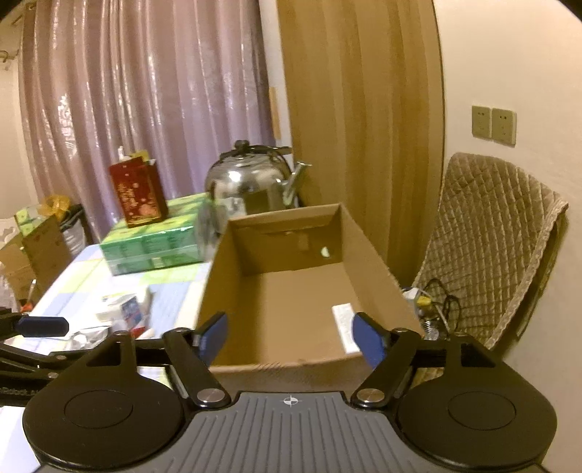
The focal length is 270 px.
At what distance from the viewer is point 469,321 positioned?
60.1 cm

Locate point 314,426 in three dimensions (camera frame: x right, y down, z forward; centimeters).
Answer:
(0.5, 3.6, 4.8)

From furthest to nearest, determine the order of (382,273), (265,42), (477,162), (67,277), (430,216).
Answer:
(265,42), (430,216), (67,277), (477,162), (382,273)

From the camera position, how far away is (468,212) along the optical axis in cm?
61.2

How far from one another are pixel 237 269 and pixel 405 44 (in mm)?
776

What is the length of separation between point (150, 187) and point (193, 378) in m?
0.61

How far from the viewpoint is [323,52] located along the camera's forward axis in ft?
1.90

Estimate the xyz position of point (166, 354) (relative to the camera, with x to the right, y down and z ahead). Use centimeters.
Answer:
(-4.1, 3.4, 8.0)

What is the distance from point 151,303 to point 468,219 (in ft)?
2.59

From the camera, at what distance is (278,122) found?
0.99m

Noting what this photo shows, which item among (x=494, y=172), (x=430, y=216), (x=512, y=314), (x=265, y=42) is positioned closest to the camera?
(x=512, y=314)

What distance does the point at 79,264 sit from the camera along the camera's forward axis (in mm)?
669

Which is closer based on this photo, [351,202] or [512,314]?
[512,314]

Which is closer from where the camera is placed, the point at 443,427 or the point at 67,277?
the point at 443,427

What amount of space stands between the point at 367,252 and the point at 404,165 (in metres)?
0.55

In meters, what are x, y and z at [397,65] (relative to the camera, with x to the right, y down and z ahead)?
(0.312, -0.536, 0.605)

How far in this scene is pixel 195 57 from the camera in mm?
1165

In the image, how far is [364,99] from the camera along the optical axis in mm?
654

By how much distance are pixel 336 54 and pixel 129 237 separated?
27.70 inches

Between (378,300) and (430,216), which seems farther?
(430,216)

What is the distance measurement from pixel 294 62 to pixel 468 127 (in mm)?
516

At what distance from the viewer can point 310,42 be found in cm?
56.3

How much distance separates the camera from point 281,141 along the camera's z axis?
40.65 inches
